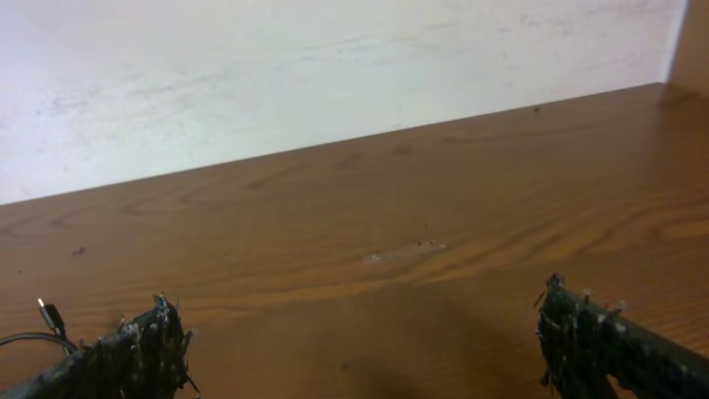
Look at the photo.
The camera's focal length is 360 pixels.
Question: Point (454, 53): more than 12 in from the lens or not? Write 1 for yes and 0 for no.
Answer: 1

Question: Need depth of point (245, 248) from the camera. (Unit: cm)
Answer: 41 cm

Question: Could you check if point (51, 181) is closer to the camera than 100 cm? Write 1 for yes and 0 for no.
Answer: 1

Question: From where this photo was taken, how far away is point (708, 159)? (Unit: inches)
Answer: 16 in

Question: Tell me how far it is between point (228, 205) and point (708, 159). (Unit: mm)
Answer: 580 mm

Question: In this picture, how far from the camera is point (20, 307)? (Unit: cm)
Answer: 38 cm

